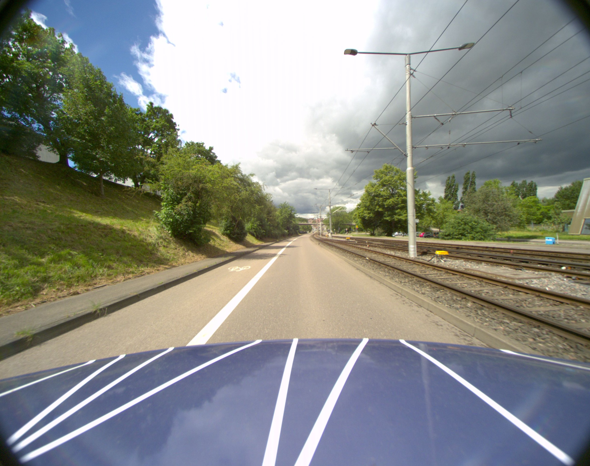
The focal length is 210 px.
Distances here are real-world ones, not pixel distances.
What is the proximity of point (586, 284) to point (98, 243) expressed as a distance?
15139mm

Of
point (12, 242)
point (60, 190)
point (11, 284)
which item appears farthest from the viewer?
point (60, 190)

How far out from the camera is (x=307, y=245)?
25936 mm

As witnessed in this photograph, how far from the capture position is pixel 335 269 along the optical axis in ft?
30.0

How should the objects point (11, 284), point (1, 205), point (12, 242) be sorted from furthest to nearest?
point (1, 205) → point (12, 242) → point (11, 284)

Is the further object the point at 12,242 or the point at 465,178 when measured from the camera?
the point at 465,178

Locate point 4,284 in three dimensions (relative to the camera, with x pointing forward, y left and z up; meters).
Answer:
(4.59, 6.46, -1.09)

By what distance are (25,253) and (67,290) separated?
170cm

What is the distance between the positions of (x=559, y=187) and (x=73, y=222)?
112429 mm

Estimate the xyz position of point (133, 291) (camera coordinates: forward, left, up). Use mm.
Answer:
(5794, 4547, -1580)

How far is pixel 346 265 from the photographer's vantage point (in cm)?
1004

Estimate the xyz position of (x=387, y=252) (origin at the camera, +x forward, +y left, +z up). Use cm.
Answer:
(1465, -643, -122)

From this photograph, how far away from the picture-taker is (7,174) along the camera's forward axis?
449 inches

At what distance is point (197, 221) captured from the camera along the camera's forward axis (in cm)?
1286

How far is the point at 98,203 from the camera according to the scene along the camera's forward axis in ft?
46.2

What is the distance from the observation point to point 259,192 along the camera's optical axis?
2080cm

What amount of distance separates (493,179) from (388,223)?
20.1m

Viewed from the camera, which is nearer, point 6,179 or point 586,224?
point 6,179

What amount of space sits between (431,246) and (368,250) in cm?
545

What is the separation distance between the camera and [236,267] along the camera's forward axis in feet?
34.7

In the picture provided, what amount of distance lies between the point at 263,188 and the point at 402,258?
1462cm

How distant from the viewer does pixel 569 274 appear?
650cm

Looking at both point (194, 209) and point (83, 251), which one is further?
point (194, 209)
